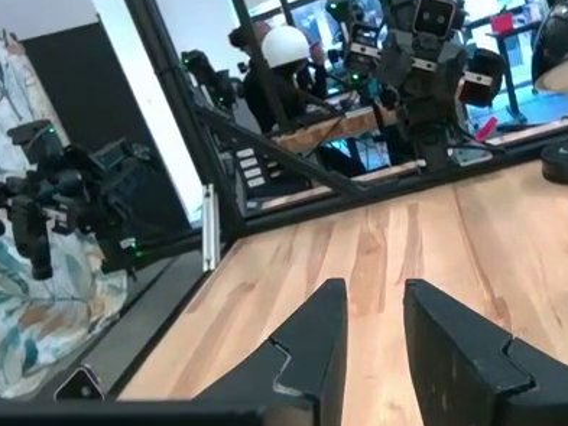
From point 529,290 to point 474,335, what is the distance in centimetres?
36.3

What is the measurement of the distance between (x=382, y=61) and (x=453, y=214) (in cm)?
21.6

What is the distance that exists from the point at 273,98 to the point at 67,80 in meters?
0.793

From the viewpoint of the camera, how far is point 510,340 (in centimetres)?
7.1

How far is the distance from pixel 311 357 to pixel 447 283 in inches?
16.15

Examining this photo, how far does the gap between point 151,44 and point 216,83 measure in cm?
51.0

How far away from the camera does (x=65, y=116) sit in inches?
60.41

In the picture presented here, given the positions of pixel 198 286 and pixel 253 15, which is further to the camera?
pixel 253 15

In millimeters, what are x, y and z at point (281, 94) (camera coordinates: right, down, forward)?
(-3, -268, 1084)

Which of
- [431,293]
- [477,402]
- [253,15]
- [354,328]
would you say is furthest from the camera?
[253,15]

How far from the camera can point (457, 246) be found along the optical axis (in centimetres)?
51.0

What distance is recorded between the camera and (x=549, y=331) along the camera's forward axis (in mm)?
328

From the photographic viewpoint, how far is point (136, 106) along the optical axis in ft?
5.009

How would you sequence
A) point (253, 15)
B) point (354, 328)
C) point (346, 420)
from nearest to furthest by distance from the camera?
point (346, 420), point (354, 328), point (253, 15)

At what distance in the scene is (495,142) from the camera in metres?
0.703

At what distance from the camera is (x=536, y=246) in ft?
1.462

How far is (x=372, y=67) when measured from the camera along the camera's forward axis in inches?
22.01

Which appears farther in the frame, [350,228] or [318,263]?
[350,228]

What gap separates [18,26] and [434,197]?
166.7 cm

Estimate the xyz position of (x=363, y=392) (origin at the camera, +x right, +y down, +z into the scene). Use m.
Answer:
(0.061, 0.136, 0.349)

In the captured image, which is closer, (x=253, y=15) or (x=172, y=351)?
(x=172, y=351)

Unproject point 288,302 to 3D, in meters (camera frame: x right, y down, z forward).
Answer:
(0.006, 0.102, 0.537)

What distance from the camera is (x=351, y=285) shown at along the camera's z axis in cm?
52.0
